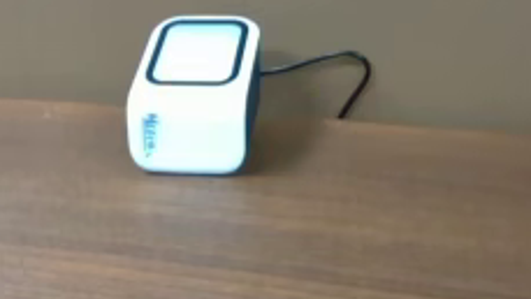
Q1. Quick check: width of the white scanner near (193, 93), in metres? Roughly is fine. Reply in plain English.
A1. The breadth of the white scanner near (193, 93) is about 0.09 metres.

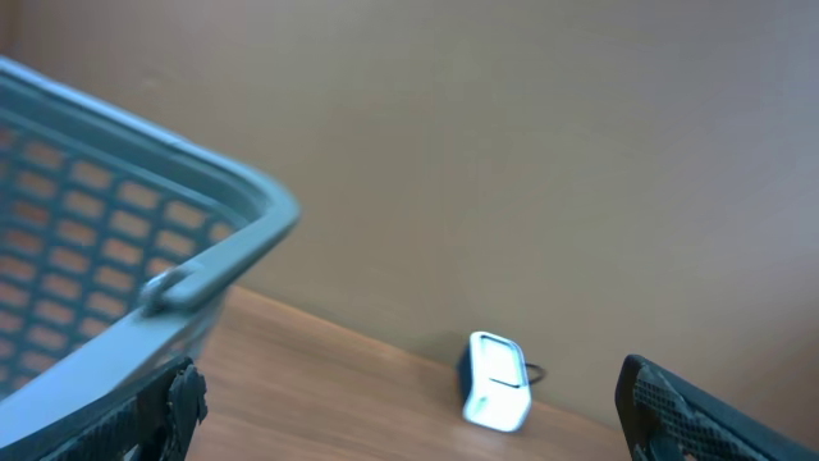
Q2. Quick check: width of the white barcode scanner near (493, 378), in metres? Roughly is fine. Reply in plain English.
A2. The breadth of the white barcode scanner near (493, 378) is about 0.10 metres.

